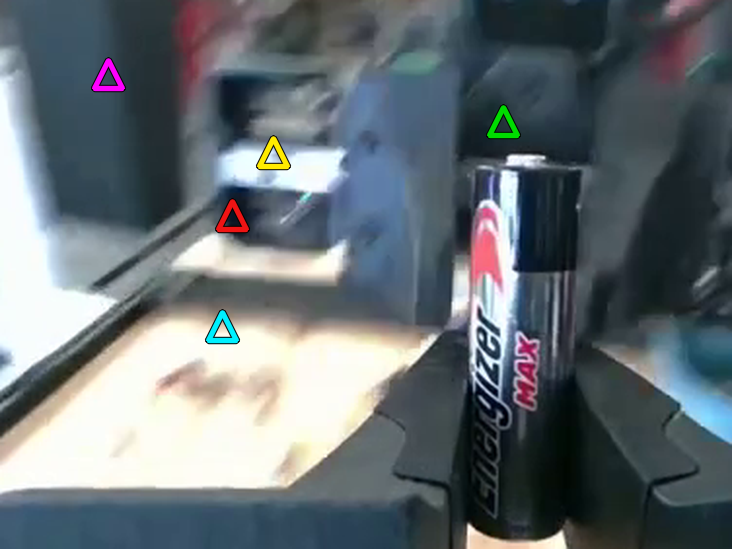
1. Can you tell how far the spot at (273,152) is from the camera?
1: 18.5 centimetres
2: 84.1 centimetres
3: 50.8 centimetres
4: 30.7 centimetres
1
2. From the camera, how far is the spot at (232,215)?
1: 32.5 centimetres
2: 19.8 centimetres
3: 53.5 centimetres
2
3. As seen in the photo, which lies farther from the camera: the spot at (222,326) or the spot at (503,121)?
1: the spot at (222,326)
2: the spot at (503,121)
1
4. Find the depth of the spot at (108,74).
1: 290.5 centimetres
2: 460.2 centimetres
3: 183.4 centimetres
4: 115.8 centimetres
1
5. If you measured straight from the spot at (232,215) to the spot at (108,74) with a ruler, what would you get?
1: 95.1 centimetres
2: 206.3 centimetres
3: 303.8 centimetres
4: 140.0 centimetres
3
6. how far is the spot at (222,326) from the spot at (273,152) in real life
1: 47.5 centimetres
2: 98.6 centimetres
1
